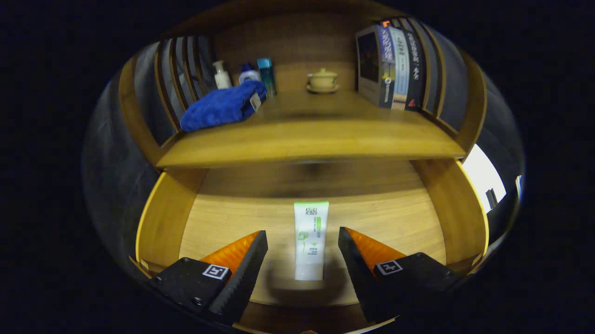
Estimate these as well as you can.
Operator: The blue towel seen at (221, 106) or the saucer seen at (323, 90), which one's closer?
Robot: the blue towel
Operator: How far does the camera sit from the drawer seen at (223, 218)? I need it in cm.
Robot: 22.6 centimetres
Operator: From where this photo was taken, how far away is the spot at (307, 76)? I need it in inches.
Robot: 16.3 inches
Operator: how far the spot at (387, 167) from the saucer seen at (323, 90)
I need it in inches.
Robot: 12.0 inches
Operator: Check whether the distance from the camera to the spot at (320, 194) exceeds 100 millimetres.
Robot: yes
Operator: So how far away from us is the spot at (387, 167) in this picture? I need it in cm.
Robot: 29.4 centimetres
